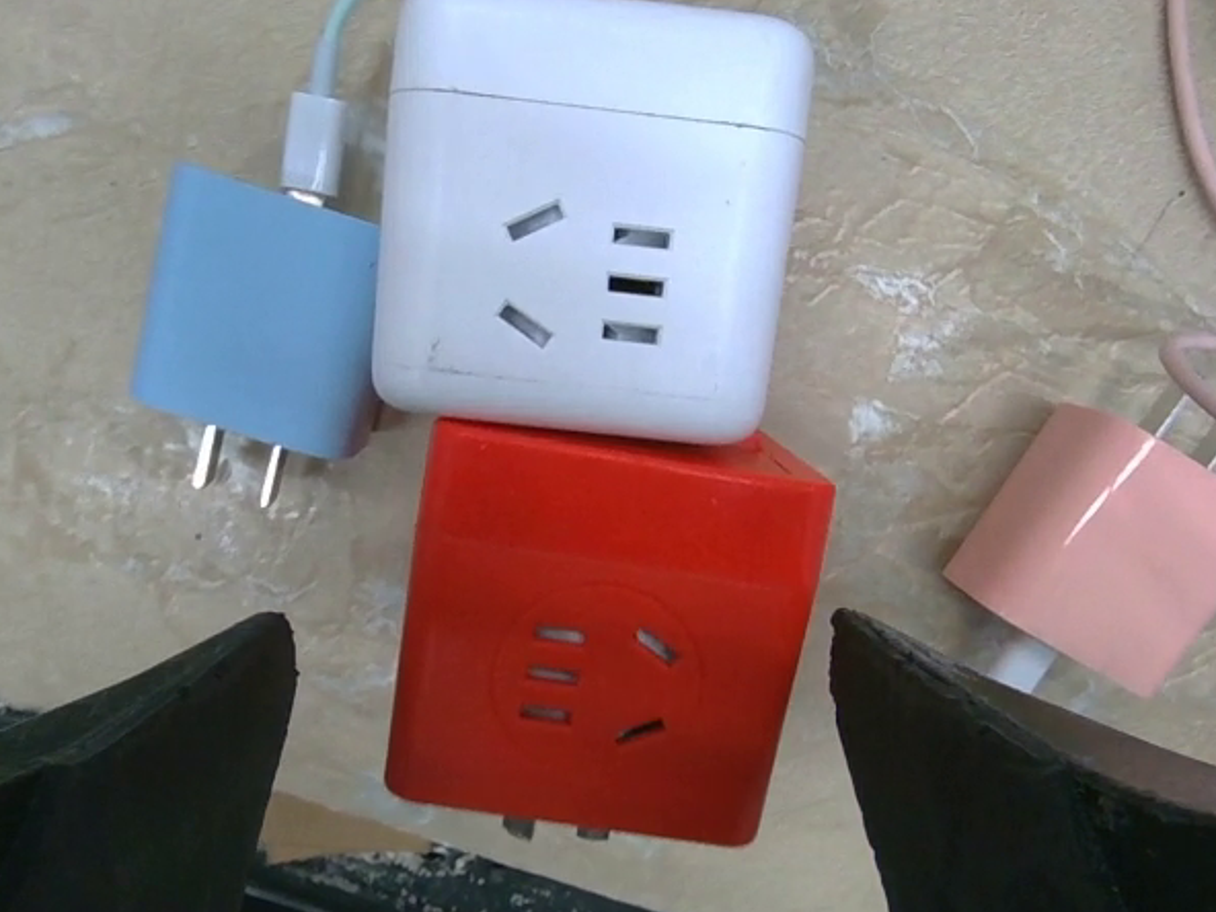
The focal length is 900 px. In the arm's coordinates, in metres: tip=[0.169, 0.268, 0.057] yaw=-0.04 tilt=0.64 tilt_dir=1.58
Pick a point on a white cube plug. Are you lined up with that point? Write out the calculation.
White cube plug: at (596, 114)
Where the gripper would land if it went straight down: (561, 644)
Gap right in the picture ≈ 0.006 m
Gap up in the picture ≈ 0.079 m
Picture right, in the arm's axes = (cos(yaw), sin(yaw)) = (cos(-0.04), sin(-0.04)) = (0.999, -0.040)
Picture up, in the arm's axes = (-sin(yaw), cos(yaw)) = (0.040, 0.999)
Move = gap right × picture right + gap up × picture up = 0.006 × (0.999, -0.040) + 0.079 × (0.040, 0.999) = (0.009, 0.079) m
Target = tip + move = (0.169, 0.268) + (0.009, 0.079) = (0.178, 0.347) m
Length of the move = √(0.009² + 0.079²) = 0.080 m
Lined up (within 0.02 m)? 0.080 ≥ 0.02, so no
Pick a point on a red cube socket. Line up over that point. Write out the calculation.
Red cube socket: at (613, 555)
Where the gripper would land if it went straight down: (561, 644)
Gap right in the picture ≈ 0.008 m
Gap up in the picture ≈ 0.020 m
Picture right, in the arm's axes = (cos(yaw), sin(yaw)) = (cos(-0.04), sin(-0.04)) = (0.999, -0.040)
Picture up, in the arm's axes = (-sin(yaw), cos(yaw)) = (0.040, 0.999)
Move = gap right × picture right + gap up × picture up = 0.008 × (0.999, -0.040) + 0.020 × (0.040, 0.999) = (0.009, 0.020) m
Target = tip + move = (0.169, 0.268) + (0.009, 0.020) = (0.178, 0.288) m
Length of the move = √(0.009² + 0.020²) = 0.022 m
Lined up already (within 0.02 m)? 0.022 ≥ 0.02, so no
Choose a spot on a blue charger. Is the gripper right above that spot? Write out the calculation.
Blue charger: at (251, 362)
Where the gripper would land if it went straight down: (561, 644)
Gap right in the picture ≈ -0.053 m
Gap up in the picture ≈ 0.046 m
Picture right, in the arm's axes = (cos(yaw), sin(yaw)) = (cos(-0.04), sin(-0.04)) = (0.999, -0.040)
Picture up, in the arm's axes = (-sin(yaw), cos(yaw)) = (0.040, 0.999)
Move = gap right × picture right + gap up × picture up = -0.053 × (0.999, -0.040) + 0.046 × (0.040, 0.999) = (-0.051, 0.048) m
Target = tip + move = (0.169, 0.268) + (-0.051, 0.048) = (0.118, 0.316) m
Length of the move = √((-0.051)² + 0.048²) = 0.070 m
Lined up (within 0.02 m)? 0.070 ≥ 0.02, so no
